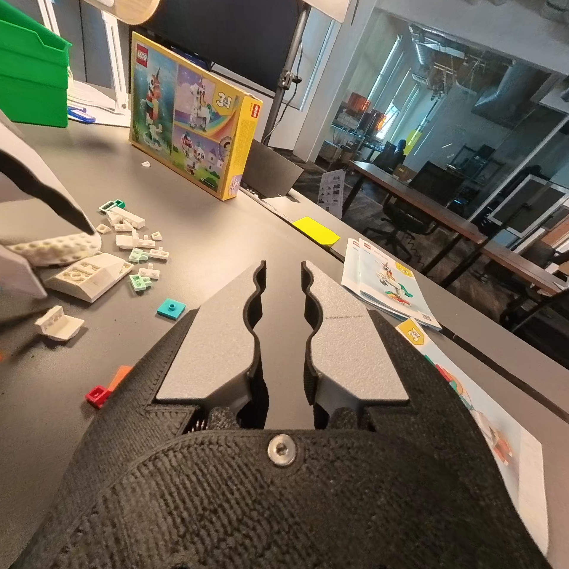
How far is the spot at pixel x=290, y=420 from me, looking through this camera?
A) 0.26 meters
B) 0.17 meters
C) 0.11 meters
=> B
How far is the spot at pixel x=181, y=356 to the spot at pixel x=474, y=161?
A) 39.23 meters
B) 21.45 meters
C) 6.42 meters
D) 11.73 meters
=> C
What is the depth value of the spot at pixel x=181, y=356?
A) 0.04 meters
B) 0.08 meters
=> B
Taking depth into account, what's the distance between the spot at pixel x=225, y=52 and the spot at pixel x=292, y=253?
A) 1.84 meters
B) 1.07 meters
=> A
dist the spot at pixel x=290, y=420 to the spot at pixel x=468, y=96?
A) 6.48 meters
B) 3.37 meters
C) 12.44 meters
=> A
